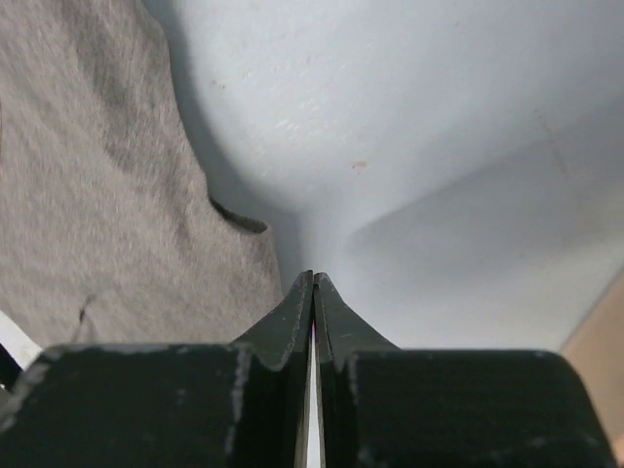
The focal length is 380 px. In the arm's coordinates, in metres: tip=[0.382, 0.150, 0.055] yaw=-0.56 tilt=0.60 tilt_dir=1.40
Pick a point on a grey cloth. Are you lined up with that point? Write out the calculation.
Grey cloth: pixel (120, 253)
Where the gripper would land, going straight down: (335, 237)
Error right in the image ≈ -0.131 m
Error up in the image ≈ -0.023 m
Image right, in the arm's axes = (cos(yaw), sin(yaw)) = (cos(-0.56), sin(-0.56)) = (0.847, -0.531)
Image up, in the arm's axes = (-sin(yaw), cos(yaw)) = (0.531, 0.847)
Move = error right · image right + error up · image up = -0.131 · (0.847, -0.531) + (-0.023) · (0.531, 0.847) = (-0.123, 0.050) m
New position = tip + move = (0.382, 0.150) + (-0.123, 0.050) = (0.259, 0.200) m
Length of the move = √((-0.123)² + 0.050²) = 0.133 m
Lined up (within 0.02 m)? 0.133 ≥ 0.02, so no
